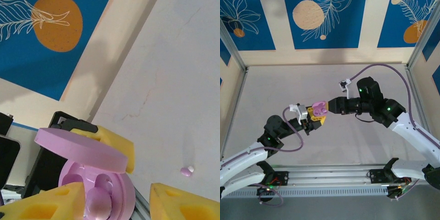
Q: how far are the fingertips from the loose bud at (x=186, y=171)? 13.5 inches
